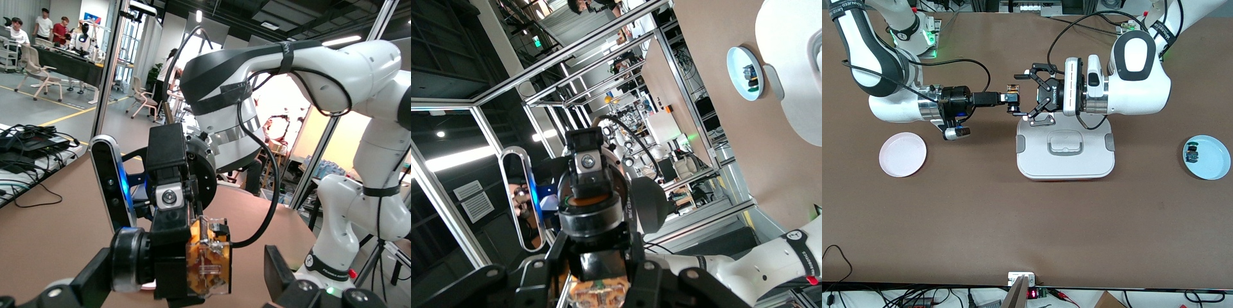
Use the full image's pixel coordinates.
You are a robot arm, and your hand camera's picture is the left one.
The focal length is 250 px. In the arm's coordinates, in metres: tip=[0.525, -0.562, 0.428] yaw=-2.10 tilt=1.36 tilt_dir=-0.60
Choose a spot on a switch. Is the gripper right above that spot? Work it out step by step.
Switch: at (210, 257)
Going straight down, the gripper lands at: (192, 250)
Gap right in the image ≈ 0.008 m
Gap up in the image ≈ -0.020 m
Image right, in the arm's axes = (cos(yaw), sin(yaw)) = (cos(-2.10), sin(-2.10)) = (-0.505, -0.863)
Image up, in the arm's axes = (-sin(yaw), cos(yaw)) = (0.863, -0.505)
Move = gap right * image right + gap up * image up = 0.008 * (-0.505, -0.863) + (-0.020) * (0.863, -0.505) = (-0.021, 0.003) m
New position = tip + move = (0.525, -0.562) + (-0.021, 0.003) = (0.504, -0.559) m
Length of the move = sqrt((-0.021)^2 + 0.003^2) = 0.021 m
Lined up (within 0.02 m)? 0.021 >= 0.02, so no
